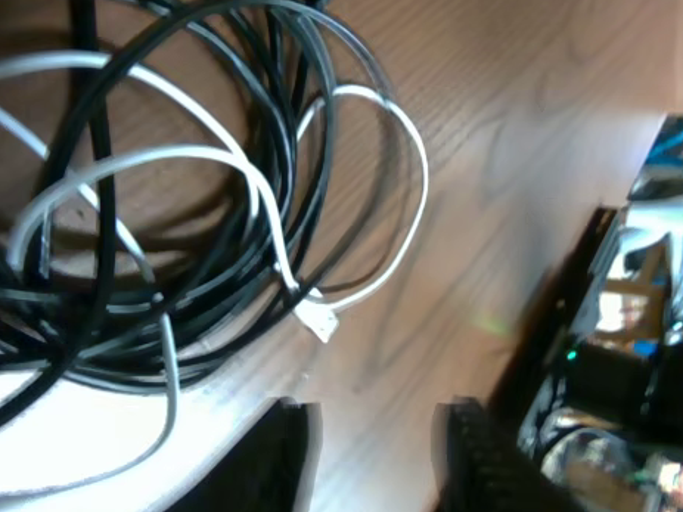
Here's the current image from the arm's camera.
Checking: how far is the spot at (205, 464) from my camera right now in m? Answer in JSON. Answer: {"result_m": 0.187}
Straight-line distance, the spot at (251, 447) to the spot at (435, 14) in m? Answer in JSON. Answer: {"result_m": 0.239}
What's the range from the camera to the spot at (614, 139) in m? Answer in JSON. Answer: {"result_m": 0.526}
